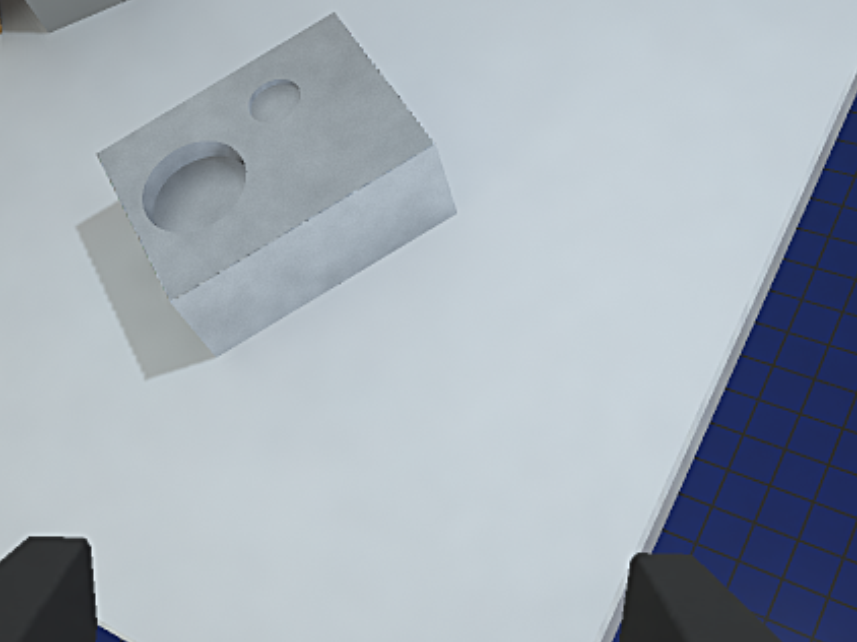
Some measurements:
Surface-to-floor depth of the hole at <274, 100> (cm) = 0.3
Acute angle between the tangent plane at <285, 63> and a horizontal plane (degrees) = 0
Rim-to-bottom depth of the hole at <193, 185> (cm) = 1.1
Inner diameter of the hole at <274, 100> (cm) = 2.4
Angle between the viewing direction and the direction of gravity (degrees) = 32
